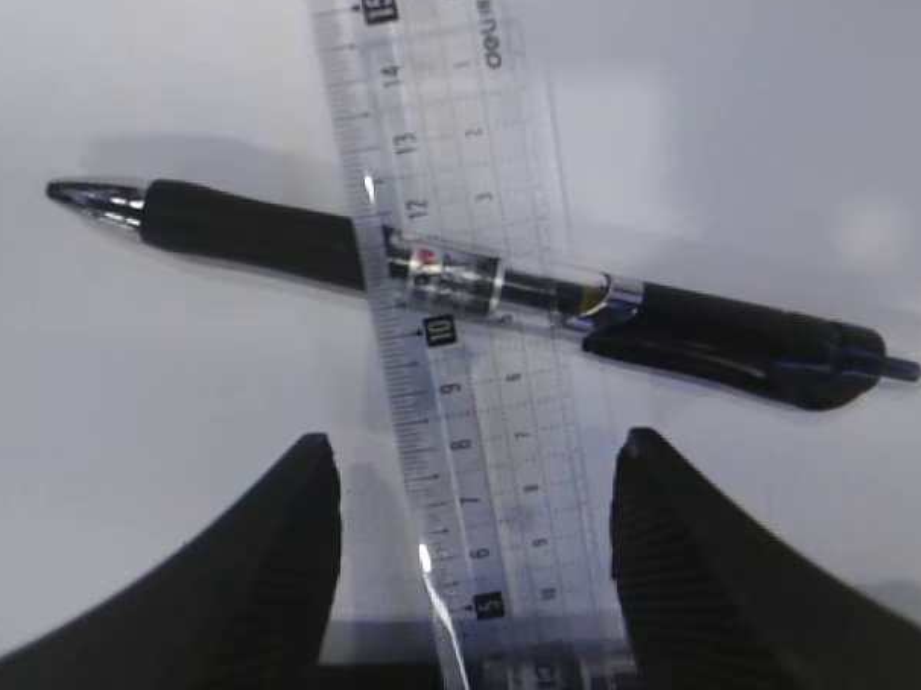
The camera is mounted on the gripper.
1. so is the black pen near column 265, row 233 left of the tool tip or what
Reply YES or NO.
YES
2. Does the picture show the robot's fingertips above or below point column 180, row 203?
below
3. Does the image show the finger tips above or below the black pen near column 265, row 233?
below
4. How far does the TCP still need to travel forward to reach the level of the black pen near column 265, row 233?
14 mm
